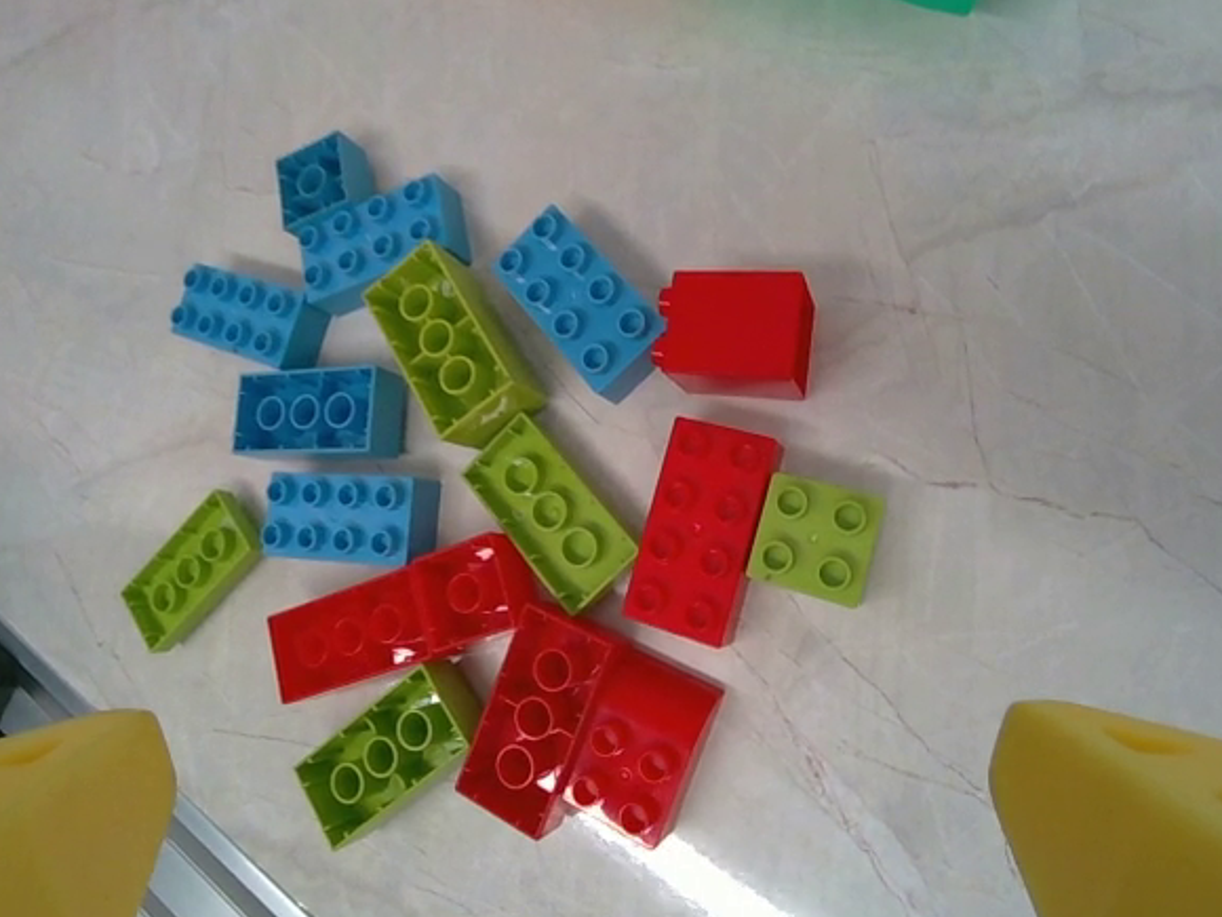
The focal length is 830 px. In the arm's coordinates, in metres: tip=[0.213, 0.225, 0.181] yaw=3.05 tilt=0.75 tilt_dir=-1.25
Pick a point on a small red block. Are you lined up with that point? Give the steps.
Small red block: pixel (690, 582)
Going straight down, the gripper lands at: (778, 663)
Gap right in the picture ≈ -0.022 m
Gap up in the picture ≈ 0.024 m
Picture right, in the arm's axes = (cos(yaw), sin(yaw)) = (cos(3.05), sin(3.05)) = (-0.996, 0.091)
Picture up, in the arm's axes = (-sin(yaw), cos(yaw)) = (-0.091, -0.996)
Move = gap right · picture right + gap up · picture up = -0.022 · (-0.996, 0.091) + 0.024 · (-0.091, -0.996) = (0.020, -0.026) m
Target = tip + move = (0.213, 0.225) + (0.020, -0.026) = (0.233, 0.199) m
Distance to move = √(0.020² + (-0.026)²) = 0.033 m
Lined up (within 0.02 m)? 0.033 ≥ 0.02, so no
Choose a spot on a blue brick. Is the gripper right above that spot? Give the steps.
Blue brick: pixel (582, 302)
Going straight down, the gripper lands at: (778, 663)
Gap right in the picture ≈ -0.054 m
Gap up in the picture ≈ 0.116 m
Picture right, in the arm's axes = (cos(yaw), sin(yaw)) = (cos(3.05), sin(3.05)) = (-0.996, 0.091)
Picture up, in the arm's axes = (-sin(yaw), cos(yaw)) = (-0.091, -0.996)
Move = gap right · picture right + gap up · picture up = -0.054 · (-0.996, 0.091) + 0.116 · (-0.091, -0.996) = (0.043, -0.120) m
Target = tip + move = (0.213, 0.225) + (0.043, -0.120) = (0.256, 0.105) m
Distance to move = √(0.043² + (-0.120)²) = 0.127 m
Lined up (within 0.02 m)? 0.127 ≥ 0.02, so no
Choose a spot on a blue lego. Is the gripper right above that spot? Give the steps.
Blue lego: pixel (352, 243)
Going straight down, the gripper lands at: (778, 663)
Gap right in the picture ≈ -0.147 m
Gap up in the picture ≈ 0.154 m
Picture right, in the arm's axes = (cos(yaw), sin(yaw)) = (cos(3.05), sin(3.05)) = (-0.996, 0.091)
Picture up, in the arm's axes = (-sin(yaw), cos(yaw)) = (-0.091, -0.996)
Move = gap right · picture right + gap up · picture up = -0.147 · (-0.996, 0.091) + 0.154 · (-0.091, -0.996) = (0.132, -0.167) m
Target = tip + move = (0.213, 0.225) + (0.132, -0.167) = (0.345, 0.058) m
Distance to move = √(0.132² + (-0.167)²) = 0.213 m
Lined up (within 0.02 m)? 0.213 ≥ 0.02, so no
